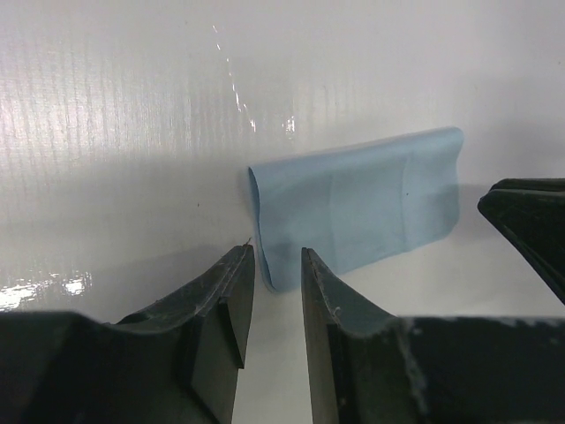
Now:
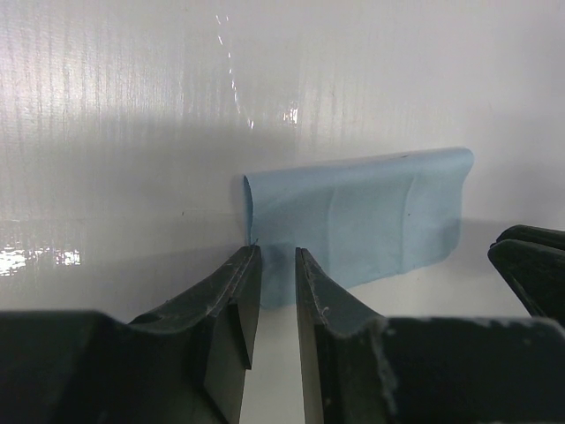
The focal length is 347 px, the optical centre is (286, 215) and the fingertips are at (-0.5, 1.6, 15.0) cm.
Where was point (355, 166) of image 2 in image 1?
[351, 151]
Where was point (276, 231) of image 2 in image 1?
[283, 217]
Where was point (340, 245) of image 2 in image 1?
[344, 227]
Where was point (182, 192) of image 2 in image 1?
[194, 187]
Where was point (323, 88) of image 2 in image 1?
[315, 82]
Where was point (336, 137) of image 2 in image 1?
[331, 126]
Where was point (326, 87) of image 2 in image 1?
[317, 80]
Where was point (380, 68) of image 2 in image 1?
[365, 60]
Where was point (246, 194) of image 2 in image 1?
[252, 184]
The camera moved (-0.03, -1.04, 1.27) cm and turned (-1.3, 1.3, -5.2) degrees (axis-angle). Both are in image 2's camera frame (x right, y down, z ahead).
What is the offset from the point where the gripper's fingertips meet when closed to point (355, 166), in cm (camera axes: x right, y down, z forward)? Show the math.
In image 1: (351, 151)
Lens distortion: small
With the camera's turn undone = (351, 151) rotated by (1.3, -1.3, 5.2) degrees = (349, 149)
Parallax in y = 149 - 166 = -17 px
Pixels from centre = 149 - 215 = -66 px
Depth = (focal length * move down - pixels from centre * move ahead) / parallax = (347 * (-1.04) - (-66) * 1.27) / (-17) = (-360.88 - (-83.82)) / (-17) = -277.06 / (-17) = 16.3 cm
Right of the camera = (x - centre x) * depth / focal length = (355 - 286) * 16.3 / 347 = 3.2 cm
Down from the camera = (y - centre y) * depth / focal length = (166 - 215) * 16.3 / 347 = -2.3 cm
Offset = (right, down, depth) - fingertips = (3.2, -2.3, 16.3) - (-0.5, 1.6, 15.0) = (3.7, -3.9, 1.3) cm
Between the fingers? no
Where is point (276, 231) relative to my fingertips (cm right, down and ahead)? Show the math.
In image 1: (283, 217)
Lens distortion: small
With the camera's turn undone = (283, 217) rotated by (1.3, -1.3, 5.2) degrees = (275, 208)
Parallax in y = 208 - 231 = -23 px
Pixels from centre = 208 - 215 = -7 px
Depth = (focal length * move down - pixels from centre * move ahead) / parallax = (347 * (-1.04) - (-7) * 1.27) / (-23) = (-360.88 - (-8.89)) / (-23) = -351.99 / (-23) = 15.3 cm
Right of the camera = (x - centre x) * depth / focal length = (276 - 286) * 15.3 / 347 = -0.4 cm
Down from the camera = (y - centre y) * depth / focal length = (231 - 215) * 15.3 / 347 = 0.7 cm
Offset = (right, down, depth) - fingertips = (-0.4, 0.7, 15.3) - (-0.5, 1.6, 15.0) = (0.1, -0.9, 0.3) cm
Between the fingers? maybe
